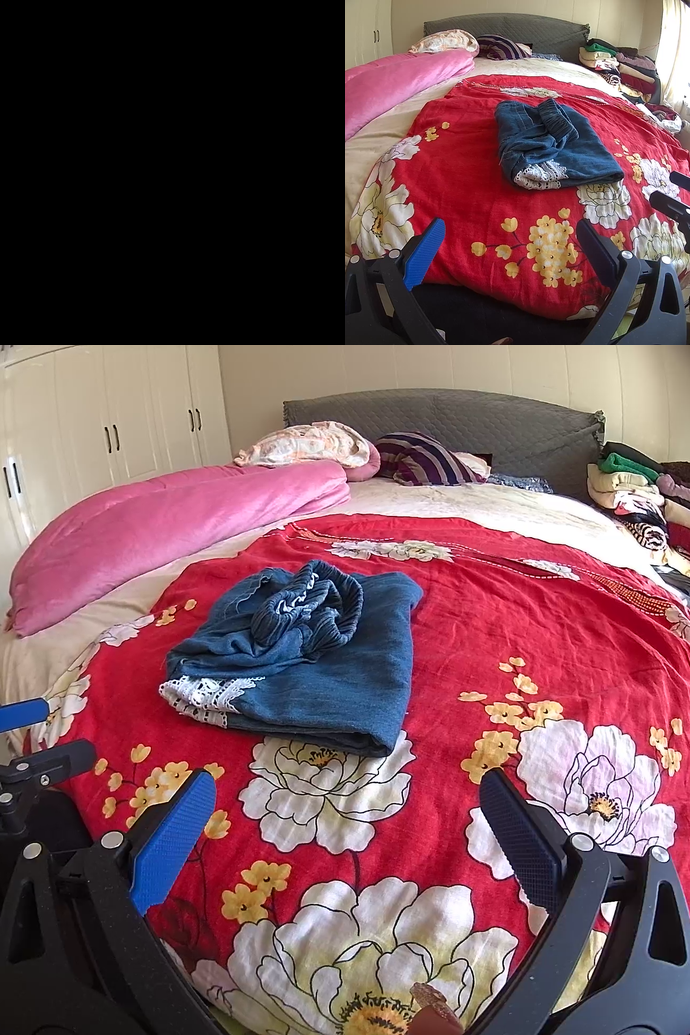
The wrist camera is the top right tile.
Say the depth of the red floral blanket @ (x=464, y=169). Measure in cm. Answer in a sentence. In camera coordinates, the red floral blanket @ (x=464, y=169) has a depth of 23 centimeters.
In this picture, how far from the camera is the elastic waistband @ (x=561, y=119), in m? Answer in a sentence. Looking through the camera, the elastic waistband @ (x=561, y=119) is about 0.22 meters away.
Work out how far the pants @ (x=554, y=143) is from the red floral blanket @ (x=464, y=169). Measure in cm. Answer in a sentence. The segment joining the pants @ (x=554, y=143) and the red floral blanket @ (x=464, y=169) has a length of 13 centimeters.
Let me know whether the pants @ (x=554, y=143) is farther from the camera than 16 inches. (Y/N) N
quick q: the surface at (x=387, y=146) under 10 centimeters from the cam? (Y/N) N
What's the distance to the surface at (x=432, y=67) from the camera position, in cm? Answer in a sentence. The surface at (x=432, y=67) sits 54 centimeters from the camera.
